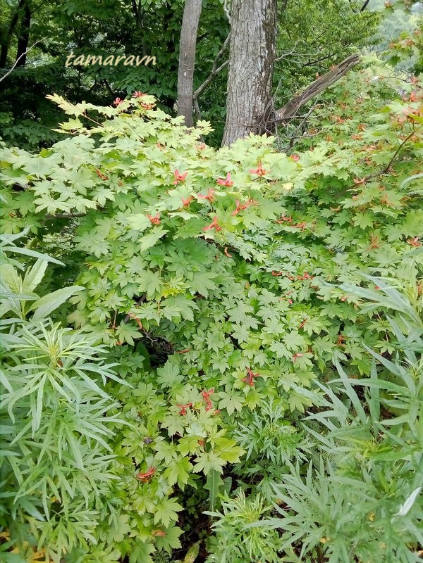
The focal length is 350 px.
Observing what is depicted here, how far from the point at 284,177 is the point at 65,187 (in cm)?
120

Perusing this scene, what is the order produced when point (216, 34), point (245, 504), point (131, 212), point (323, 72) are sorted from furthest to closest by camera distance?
1. point (323, 72)
2. point (216, 34)
3. point (131, 212)
4. point (245, 504)

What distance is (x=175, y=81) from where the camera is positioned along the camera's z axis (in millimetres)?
4797

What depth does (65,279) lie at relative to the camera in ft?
6.87

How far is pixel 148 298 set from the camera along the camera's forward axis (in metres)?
1.66

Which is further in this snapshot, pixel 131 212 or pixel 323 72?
pixel 323 72

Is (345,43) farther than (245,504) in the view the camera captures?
Yes

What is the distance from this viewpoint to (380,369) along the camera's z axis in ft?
7.18

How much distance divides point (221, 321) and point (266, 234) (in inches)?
28.1

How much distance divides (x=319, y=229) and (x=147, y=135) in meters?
1.24

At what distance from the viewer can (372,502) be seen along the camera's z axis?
0.96m

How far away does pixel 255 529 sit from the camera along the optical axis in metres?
1.39

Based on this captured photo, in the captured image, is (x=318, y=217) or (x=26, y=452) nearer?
(x=26, y=452)

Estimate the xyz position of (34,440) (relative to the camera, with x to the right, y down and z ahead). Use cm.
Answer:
(-56, 51, 110)

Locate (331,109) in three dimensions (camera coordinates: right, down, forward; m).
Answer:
(1.31, -1.88, 3.79)

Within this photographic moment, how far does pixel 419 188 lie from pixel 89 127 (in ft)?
16.0

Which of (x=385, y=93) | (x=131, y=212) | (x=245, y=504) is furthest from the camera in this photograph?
(x=385, y=93)

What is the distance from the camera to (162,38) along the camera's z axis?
5.01m

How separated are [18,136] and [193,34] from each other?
3048mm

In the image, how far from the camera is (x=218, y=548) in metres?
1.59

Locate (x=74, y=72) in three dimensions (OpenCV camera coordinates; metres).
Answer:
(-2.27, -3.47, 5.75)

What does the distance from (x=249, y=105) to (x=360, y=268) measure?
2157mm

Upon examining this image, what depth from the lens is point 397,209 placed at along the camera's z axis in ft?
6.80
